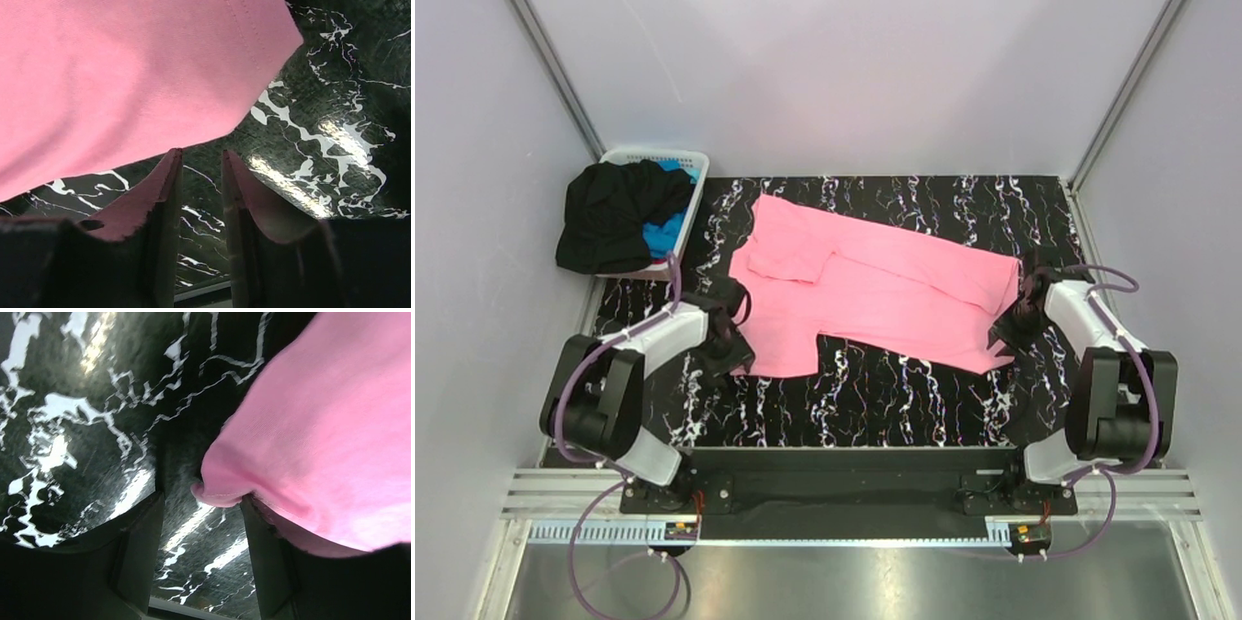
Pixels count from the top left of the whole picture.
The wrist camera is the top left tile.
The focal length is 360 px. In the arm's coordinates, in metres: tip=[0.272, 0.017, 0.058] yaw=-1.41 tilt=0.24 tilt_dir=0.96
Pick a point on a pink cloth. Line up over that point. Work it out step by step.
Pink cloth: pixel (73, 33)
Going straight down, the gripper lands at: (215, 98)
Gap right in the picture ≈ -0.072 m
Gap up in the picture ≈ 0.027 m
Picture right, in the arm's axes = (cos(yaw), sin(yaw)) = (cos(-1.41), sin(-1.41)) = (0.160, -0.987)
Picture up, in the arm's axes = (-sin(yaw), cos(yaw)) = (0.987, 0.160)
Move = gap right × picture right + gap up × picture up = -0.072 × (0.160, -0.987) + 0.027 × (0.987, 0.160) = (0.015, 0.075) m
New position = tip + move = (0.272, 0.017) + (0.015, 0.075) = (0.287, 0.092) m
Distance to move = √(0.015² + 0.075²) = 0.076 m
Lined up already (within 0.02 m)? 0.076 ≥ 0.02, so no
